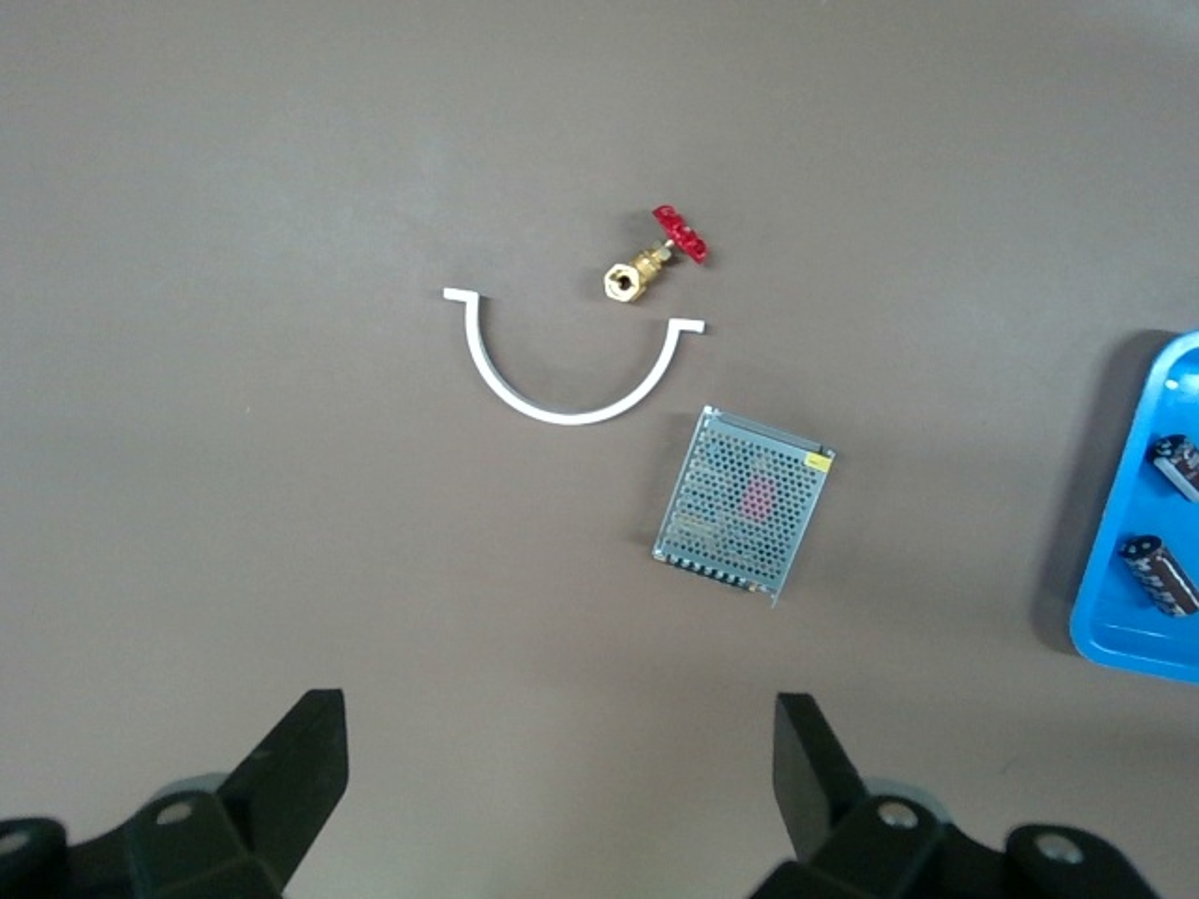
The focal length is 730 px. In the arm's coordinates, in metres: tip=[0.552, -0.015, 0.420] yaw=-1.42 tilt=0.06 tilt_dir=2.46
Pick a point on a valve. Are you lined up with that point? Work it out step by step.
Valve: pixel (626, 280)
Where the gripper would land: (618, 465)
Offset right in the picture: about 0.009 m
Offset up in the picture: about 0.143 m
Picture right, in the arm's axes = (cos(yaw), sin(yaw)) = (cos(-1.42), sin(-1.42)) = (0.150, -0.989)
Picture up, in the arm's axes = (-sin(yaw), cos(yaw)) = (0.989, 0.150)
Move = offset right * picture right + offset up * picture up = 0.009 * (0.150, -0.989) + 0.143 * (0.989, 0.150) = (0.143, 0.013) m
Target = tip + move = (0.552, -0.015) + (0.143, 0.013) = (0.695, -0.002) m
Distance to move = sqrt(0.143^2 + 0.013^2) = 0.144 m
Lined up (within 0.02 m)? 0.144 >= 0.02, so no
